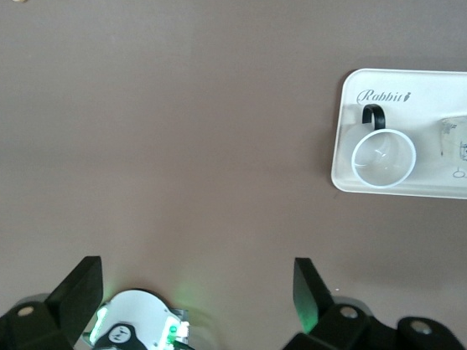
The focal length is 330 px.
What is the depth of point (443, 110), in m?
0.55
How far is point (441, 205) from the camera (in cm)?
59.8
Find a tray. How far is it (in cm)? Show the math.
Position in the image: (415, 99)
Edge pixels: (407, 195), (411, 71)
Size in the image = √((411 - 407)² + (195 - 71)²) = 124 px
Actual size ≈ 22.4 cm
Depth = focal length × actual size / size in the image = 330 × 22.4 / 124 = 59.6 cm
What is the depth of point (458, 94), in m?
0.54
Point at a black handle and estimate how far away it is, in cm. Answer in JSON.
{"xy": [371, 109], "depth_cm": 51.1}
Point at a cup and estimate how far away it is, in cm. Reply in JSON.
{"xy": [380, 153], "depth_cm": 58.0}
